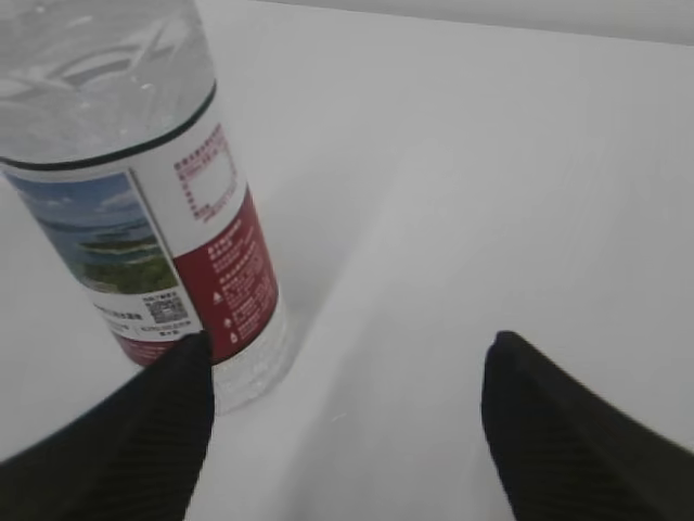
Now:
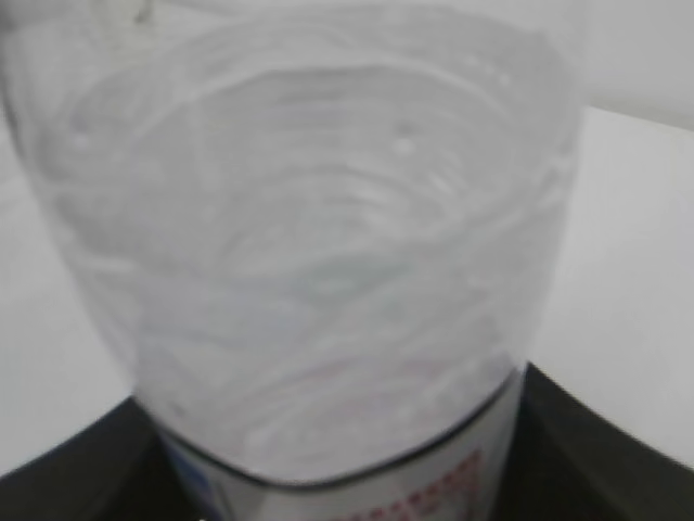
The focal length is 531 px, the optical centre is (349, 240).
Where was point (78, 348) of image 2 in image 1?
[27, 238]
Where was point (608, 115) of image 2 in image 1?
[400, 19]
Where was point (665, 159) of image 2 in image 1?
[441, 43]
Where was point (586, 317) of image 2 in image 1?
[408, 140]
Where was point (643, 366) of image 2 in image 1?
[444, 157]
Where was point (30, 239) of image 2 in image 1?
out of view
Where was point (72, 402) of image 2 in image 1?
[43, 269]
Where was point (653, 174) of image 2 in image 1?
[435, 53]
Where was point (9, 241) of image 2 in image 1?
out of view
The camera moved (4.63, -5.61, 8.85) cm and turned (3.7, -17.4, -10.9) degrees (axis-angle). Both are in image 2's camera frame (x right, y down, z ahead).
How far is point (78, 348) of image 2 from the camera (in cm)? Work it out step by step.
Match in image 1: (27, 238)
Lens distortion: small
With the camera's turn undone = (27, 238) rotated by (-3.7, 17.4, 10.9) degrees = (220, 231)
Parallax in x = 220 − 78 = 142 px
Pixels from centre = 220 − 349 = -129 px
Depth = (focal length × move right − pixels from centre × move ahead) ÷ parallax = (531 × 4.63 − (-129) × 8.85) ÷ 142 = (2458.53 − (-1141.65)) ÷ 142 = 3600.18 ÷ 142 = 25.4 cm
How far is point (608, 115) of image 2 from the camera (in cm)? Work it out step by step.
Match in image 1: (400, 19)
Lens distortion: small
With the camera's turn undone = (400, 19) rotated by (-3.7, 17.4, 10.9) degrees = (611, 71)
Parallax in y = 71 − 115 = -44 px
Pixels from centre = 71 − 240 = -169 px
Depth = (focal length × move down − pixels from centre × move ahead) ÷ parallax = (531 × (-5.61) − (-169) × 8.85) ÷ (-44) = (-2978.91 − (-1495.65)) ÷ (-44) = -1483.26 ÷ (-44) = 33.7 cm
